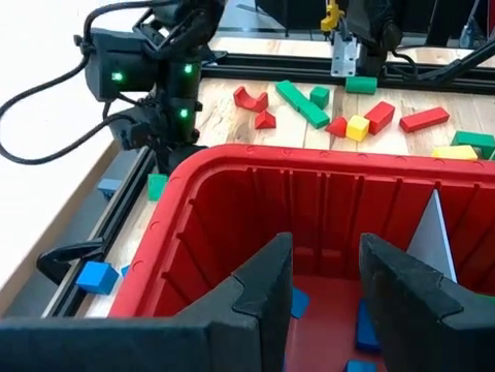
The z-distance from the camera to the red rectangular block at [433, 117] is 60.9 centimetres.
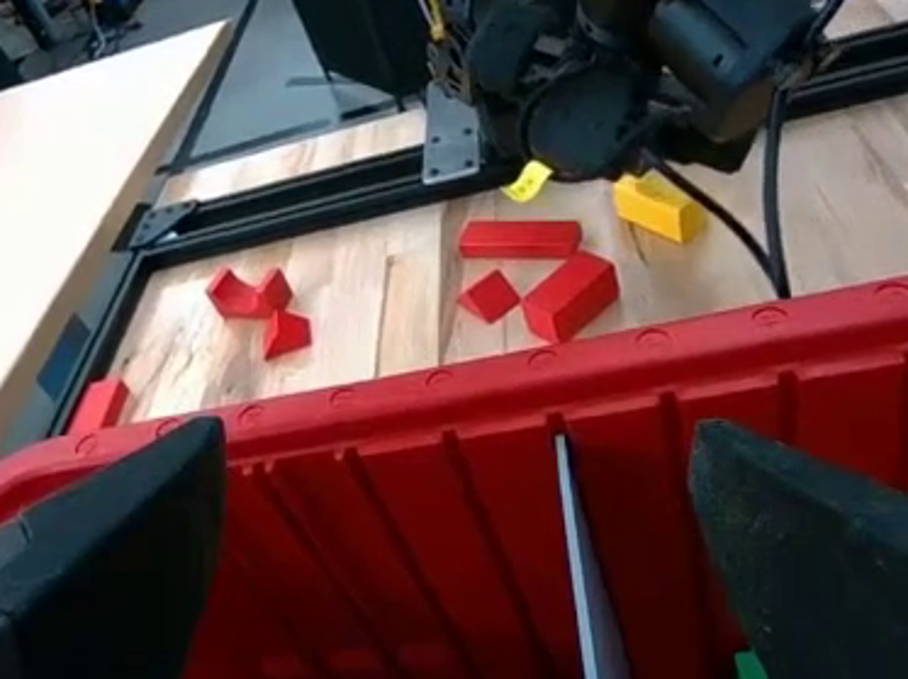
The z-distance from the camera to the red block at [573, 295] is 51.8 centimetres.
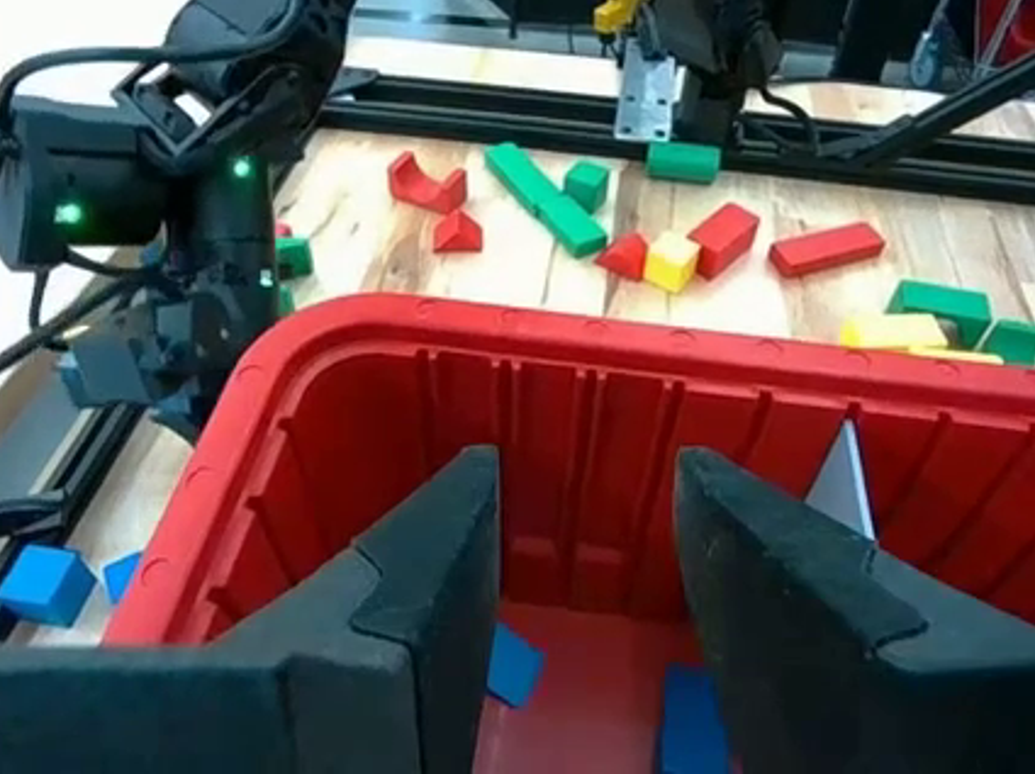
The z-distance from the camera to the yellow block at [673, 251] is 59.1 centimetres.
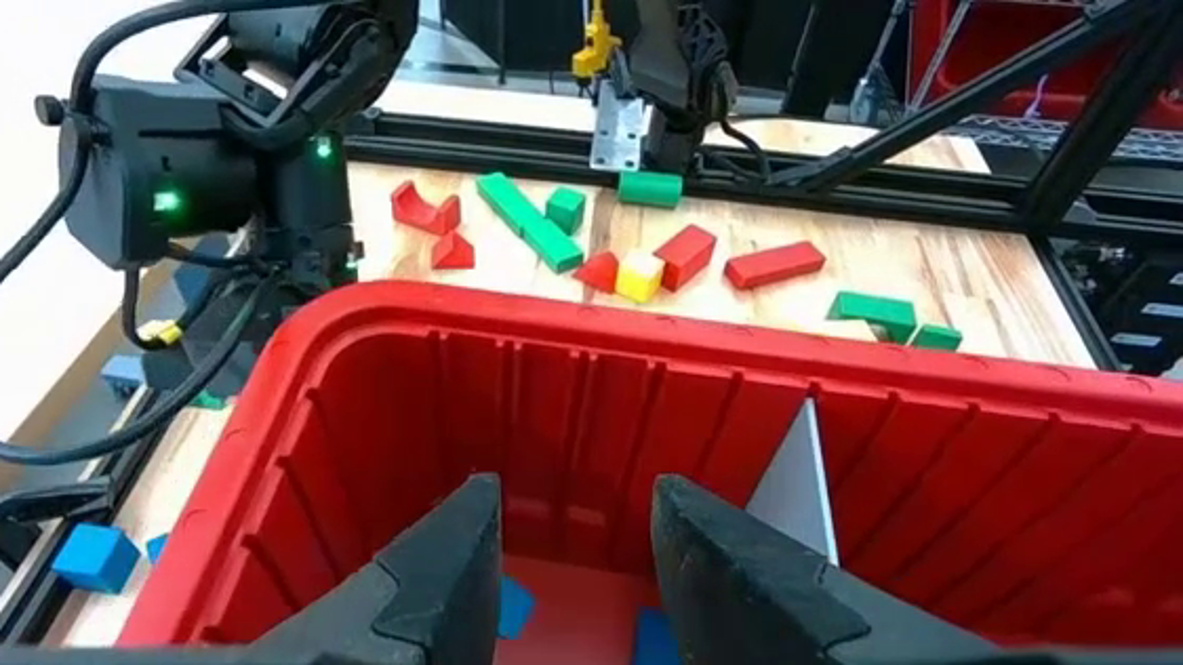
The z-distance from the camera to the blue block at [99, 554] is 40.2 centimetres.
